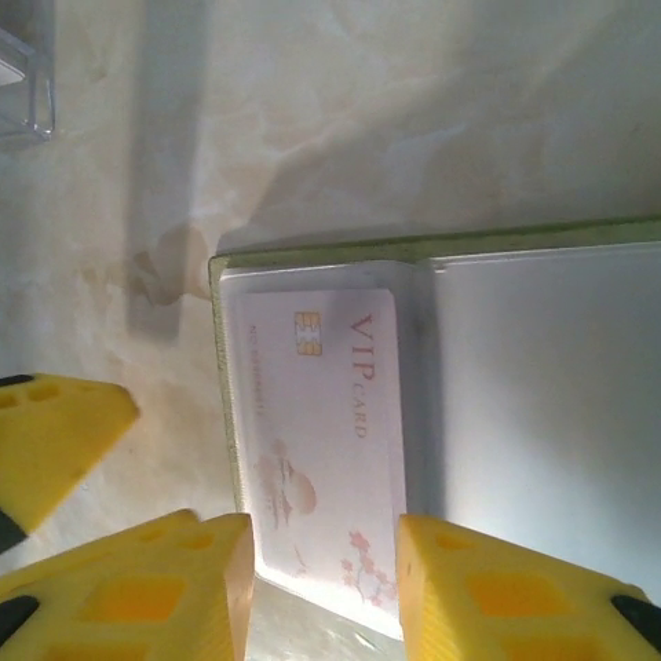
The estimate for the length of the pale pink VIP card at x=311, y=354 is 9 centimeters.
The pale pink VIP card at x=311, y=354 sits 14 centimeters from the camera.
